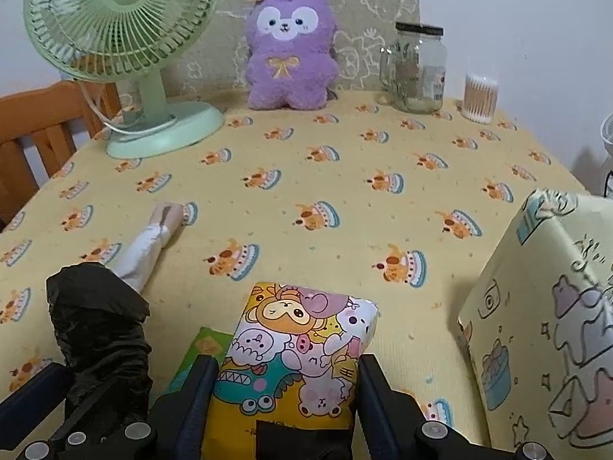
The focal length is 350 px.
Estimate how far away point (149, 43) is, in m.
0.29
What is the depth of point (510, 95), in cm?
50.6
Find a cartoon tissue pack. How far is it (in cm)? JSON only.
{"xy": [280, 418], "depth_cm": 9.9}
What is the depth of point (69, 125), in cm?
58.1
